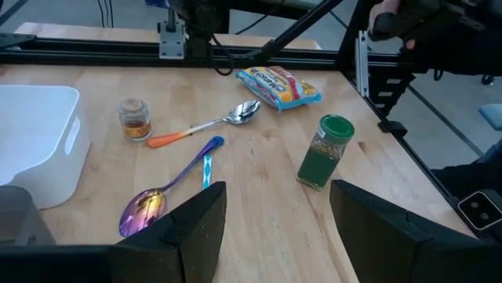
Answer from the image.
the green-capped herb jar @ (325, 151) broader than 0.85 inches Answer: yes
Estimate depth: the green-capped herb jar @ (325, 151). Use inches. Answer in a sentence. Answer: Measured from the camera, the green-capped herb jar @ (325, 151) is 12.7 inches away.
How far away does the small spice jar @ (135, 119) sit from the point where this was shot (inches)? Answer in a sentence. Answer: The distance between the lens and the small spice jar @ (135, 119) is 14.3 inches.
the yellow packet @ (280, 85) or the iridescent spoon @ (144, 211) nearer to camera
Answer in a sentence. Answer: The nearer to the camera, of the yellow packet @ (280, 85) and the iridescent spoon @ (144, 211), is the iridescent spoon.
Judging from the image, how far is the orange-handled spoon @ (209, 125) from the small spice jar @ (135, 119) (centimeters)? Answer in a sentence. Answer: The 3D distance between the orange-handled spoon @ (209, 125) and the small spice jar @ (135, 119) comes to 11.6 centimeters.
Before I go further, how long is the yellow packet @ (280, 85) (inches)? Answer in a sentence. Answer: The longest measurement of the yellow packet @ (280, 85) is around 5.6 inches.
